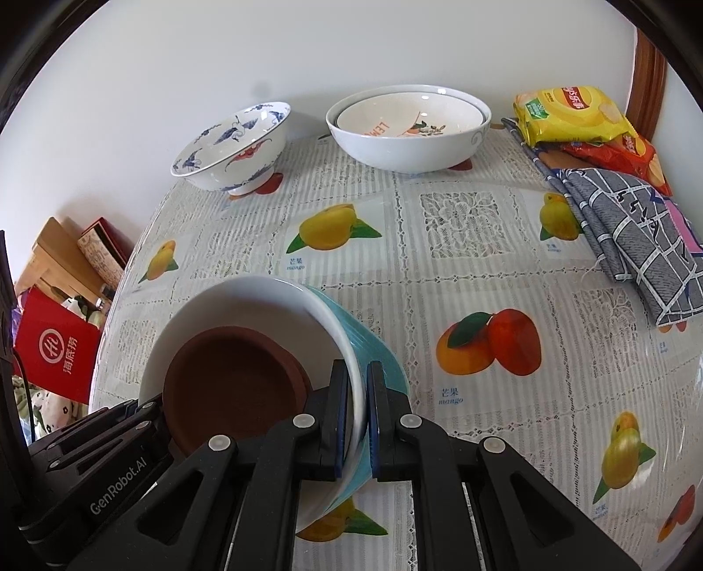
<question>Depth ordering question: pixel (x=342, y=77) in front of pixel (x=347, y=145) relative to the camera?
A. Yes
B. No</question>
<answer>B</answer>
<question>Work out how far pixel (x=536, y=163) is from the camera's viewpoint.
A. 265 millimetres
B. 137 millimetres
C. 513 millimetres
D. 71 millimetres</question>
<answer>A</answer>
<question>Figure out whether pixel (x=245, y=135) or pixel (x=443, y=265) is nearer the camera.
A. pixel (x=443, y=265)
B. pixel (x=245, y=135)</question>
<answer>A</answer>
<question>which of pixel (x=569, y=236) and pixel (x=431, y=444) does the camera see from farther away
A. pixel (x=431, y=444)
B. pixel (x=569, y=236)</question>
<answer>B</answer>
